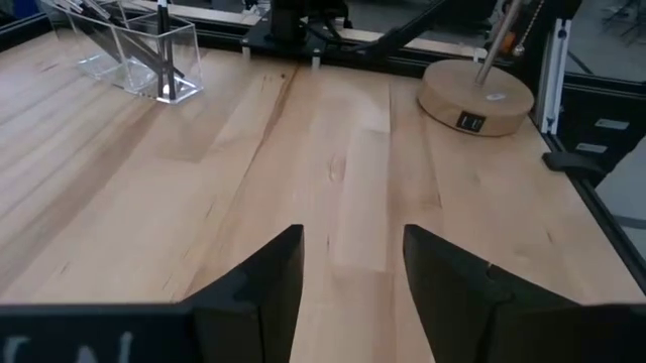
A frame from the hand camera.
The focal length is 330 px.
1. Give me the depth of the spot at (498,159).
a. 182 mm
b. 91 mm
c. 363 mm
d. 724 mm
c
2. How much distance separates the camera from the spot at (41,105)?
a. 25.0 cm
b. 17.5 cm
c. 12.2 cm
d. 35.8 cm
d
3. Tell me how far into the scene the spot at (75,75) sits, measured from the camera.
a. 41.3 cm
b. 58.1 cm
a
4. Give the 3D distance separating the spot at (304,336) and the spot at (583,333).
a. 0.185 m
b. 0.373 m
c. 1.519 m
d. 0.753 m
a
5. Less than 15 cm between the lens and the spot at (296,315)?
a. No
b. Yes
b
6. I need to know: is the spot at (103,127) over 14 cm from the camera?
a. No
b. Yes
b
